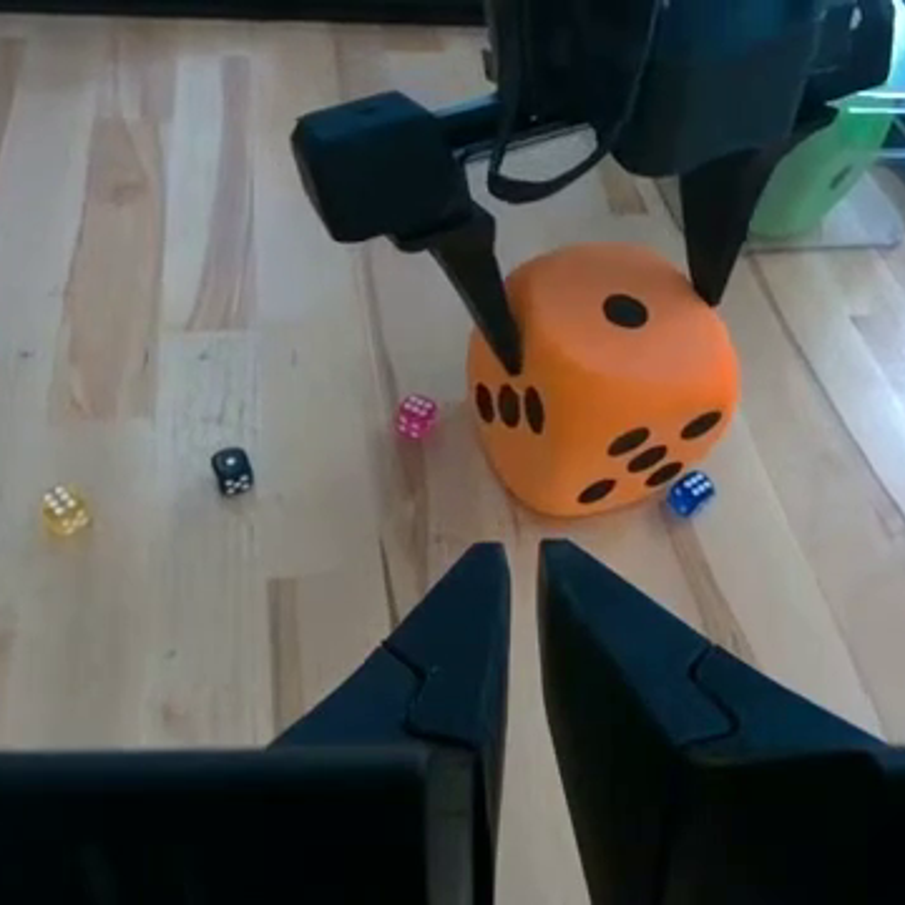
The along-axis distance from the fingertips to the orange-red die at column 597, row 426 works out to 7.0 inches.
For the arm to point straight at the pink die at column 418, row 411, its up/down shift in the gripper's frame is 2.0 inches down.
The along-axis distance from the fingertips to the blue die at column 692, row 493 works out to 8.5 inches.
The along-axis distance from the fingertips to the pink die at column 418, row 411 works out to 9.2 inches.
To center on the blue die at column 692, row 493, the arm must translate right.
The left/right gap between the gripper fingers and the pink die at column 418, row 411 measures 1.1 inches left.
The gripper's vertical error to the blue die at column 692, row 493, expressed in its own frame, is 3.2 inches down.
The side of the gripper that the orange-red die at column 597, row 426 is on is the right.
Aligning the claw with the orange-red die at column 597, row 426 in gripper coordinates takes 1.4 inches right and 1.5 inches down.
